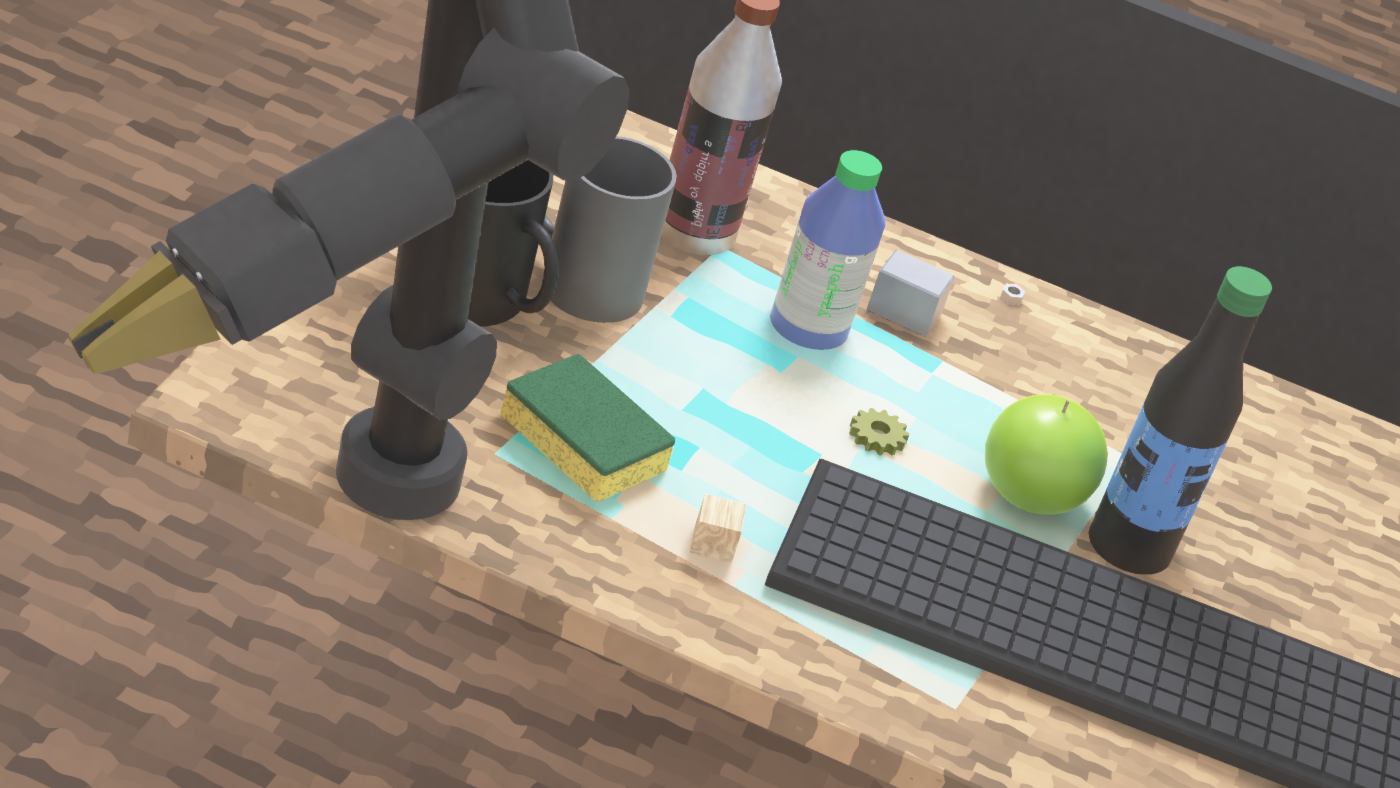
measured depth of the block at x=910, y=293 (m) = 1.88
the spot at x=808, y=729 camera distance (m) = 1.58
farther object (the sponge at x=587, y=427 | the spot at x=321, y=114) = spot at x=321, y=114
distance from camera to the mug at x=611, y=232 (m) = 1.77
nearest to cam (the cube at x=718, y=528|the spot at x=642, y=63) = cube at x=718, y=528
the spot at x=1010, y=296 vs the spot at x=1217, y=670 nearer camera = spot at x=1217, y=670
